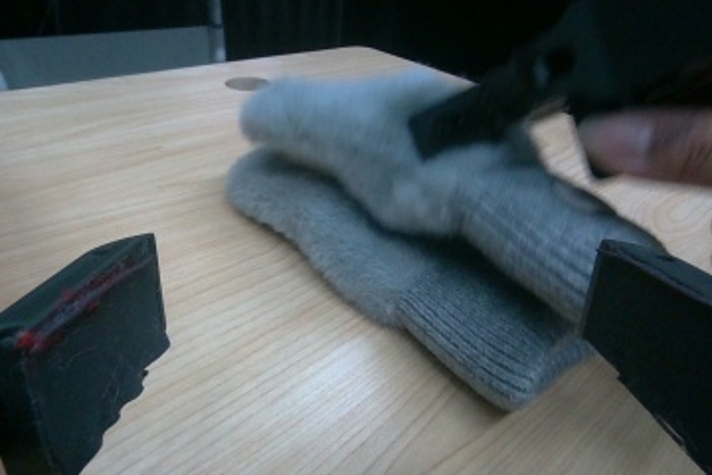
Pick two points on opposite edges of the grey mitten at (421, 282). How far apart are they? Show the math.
Physical size ~ 19.8 cm
Edge pixels: (244, 159), (556, 375)
Size in pixels = sqrt((556 - 244)**2 + (375 - 159)**2) = 379 px
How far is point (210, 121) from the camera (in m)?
0.378
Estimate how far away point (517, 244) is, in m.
0.155
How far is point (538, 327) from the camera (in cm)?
16.0
